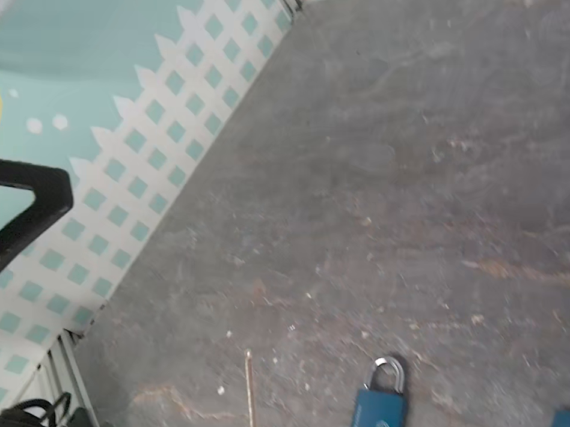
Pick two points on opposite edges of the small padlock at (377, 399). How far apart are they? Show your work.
Actual size ≈ 3.6 cm
Edges: (357, 395), (406, 405)
Apparent size = sqrt((406 - 357)^2 + (405 - 395)^2) = 50 px
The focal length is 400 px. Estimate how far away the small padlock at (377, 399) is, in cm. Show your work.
Distance = focal length * actual size / apparent size = 400 * 3.6 / 50 = 28.8 cm
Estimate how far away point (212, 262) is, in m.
0.543
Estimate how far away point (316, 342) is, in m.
0.378
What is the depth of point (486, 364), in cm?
28.0
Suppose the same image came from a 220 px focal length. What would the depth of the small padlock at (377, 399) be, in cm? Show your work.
Distance = focal length * actual size / apparent size = 220 * 3.6 / 50 = 15.8 cm
